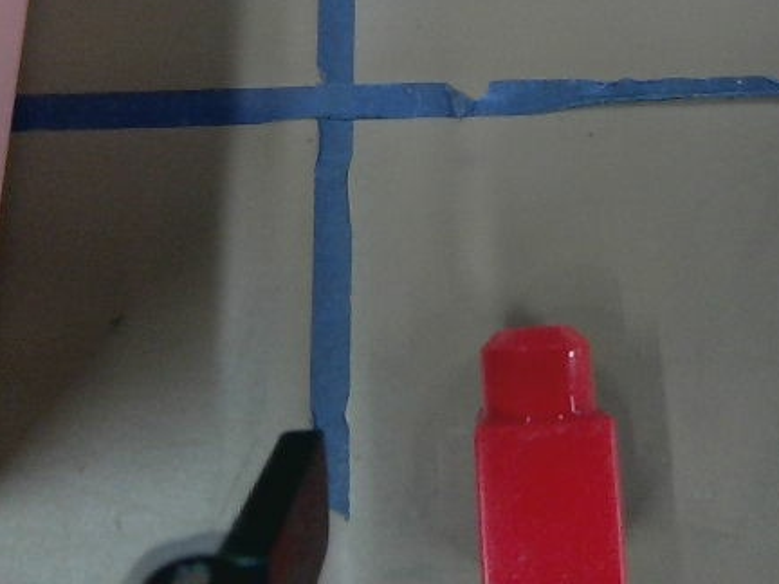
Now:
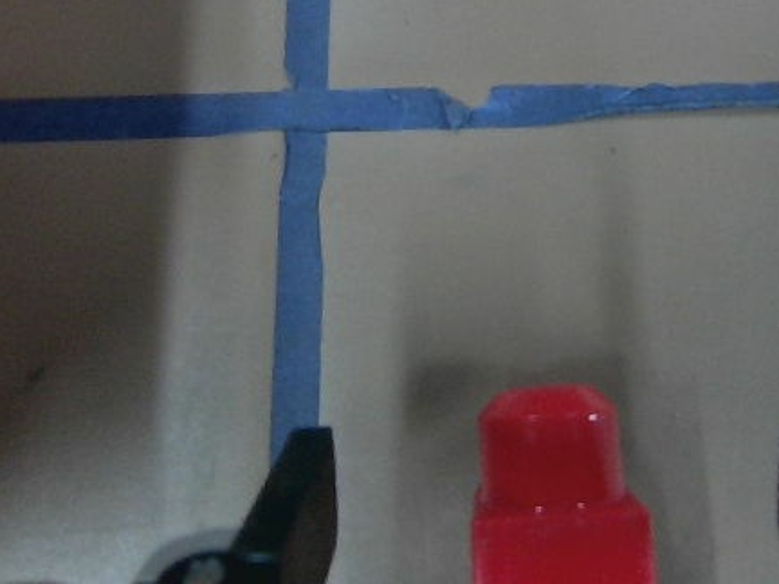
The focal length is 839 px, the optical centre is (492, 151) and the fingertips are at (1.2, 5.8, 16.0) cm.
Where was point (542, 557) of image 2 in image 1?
[529, 457]
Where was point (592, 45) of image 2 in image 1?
[574, 46]
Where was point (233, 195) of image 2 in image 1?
[276, 173]
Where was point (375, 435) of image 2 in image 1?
[396, 367]
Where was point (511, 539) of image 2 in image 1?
[505, 443]
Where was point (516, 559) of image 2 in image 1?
[509, 459]
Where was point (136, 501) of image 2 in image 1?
[201, 422]
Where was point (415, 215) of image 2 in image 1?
[427, 189]
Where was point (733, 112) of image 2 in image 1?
[690, 103]
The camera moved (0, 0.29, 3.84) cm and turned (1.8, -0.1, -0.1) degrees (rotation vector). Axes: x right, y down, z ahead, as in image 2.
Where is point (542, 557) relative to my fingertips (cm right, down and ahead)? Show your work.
Same point in image 1: (529, 457)
Lens distortion: small
Without the rotation = (529, 457) rotated by (-1.8, 0.1, 0.1) degrees = (530, 487)
Parallax in y = 487 - 557 = -70 px
Pixels from centre = 487 - 151 = 336 px
Depth = (focal length · move down - pixels from centre · move ahead) / parallax = (839 · 0.29 - 336 · 3.84) / (-70) = (243.31 - 1290.24) / (-70) = -1046.93 / (-70) = 15.0 cm
Right of the camera = (x - centre x) · depth / focal length = (542 - 492) · 15.0 / 839 = 0.9 cm
Down from the camera = (y - centre y) · depth / focal length = (557 - 151) · 15.0 / 839 = 7.3 cm
From the fingertips = (right, down, depth) - fingertips = (0.9, 7.3, 15.0) - (1.2, 5.8, 16.0) = (-0.3, 1.5, -1.0) cm
Would closing now pinch that exact spot? maybe
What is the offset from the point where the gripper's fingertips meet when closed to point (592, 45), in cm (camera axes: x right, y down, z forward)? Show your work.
Same point in image 1: (574, 46)
Lens distortion: small
Without the rotation = (574, 46) rotated by (-1.8, 0.1, 0.1) degrees = (575, 73)
Parallax in y = 73 - 45 = 28 px
Pixels from centre = 73 - 151 = -78 px
Depth = (focal length · move down - pixels from centre · move ahead) / parallax = (839 · 0.29 - (-78) · 3.84) / 28 = (243.31 - (-299.52)) / 28 = 542.83 / 28 = 19.4 cm
Right of the camera = (x - centre x) · depth / focal length = (592 - 492) · 19.4 / 839 = 2.3 cm
Down from the camera = (y - centre y) · depth / focal length = (45 - 151) · 19.4 / 839 = -2.5 cm
From the fingertips = (right, down, depth) - fingertips = (2.3, -2.5, 19.4) - (1.2, 5.8, 16.0) = (1.1, -8.3, 3.4) cm
Would closing now pinch that exact spot? no
